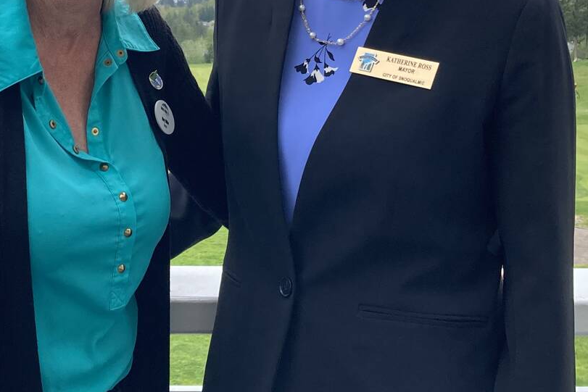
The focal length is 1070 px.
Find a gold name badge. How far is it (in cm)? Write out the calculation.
Pixel: (394, 68)
Opposite edges: (352, 59), (436, 75)
Apparent size = √((436 - 352)² + (75 - 59)²) = 86 px
True size ≈ 8.7 cm
Depth = focal length × true size / apparent size = 1070 × 8.7 / 86 = 108.2 cm
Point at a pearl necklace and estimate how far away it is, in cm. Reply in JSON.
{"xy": [326, 46], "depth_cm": 112.8}
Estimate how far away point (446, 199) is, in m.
1.06
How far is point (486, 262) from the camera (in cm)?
107.9
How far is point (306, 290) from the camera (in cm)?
110.4
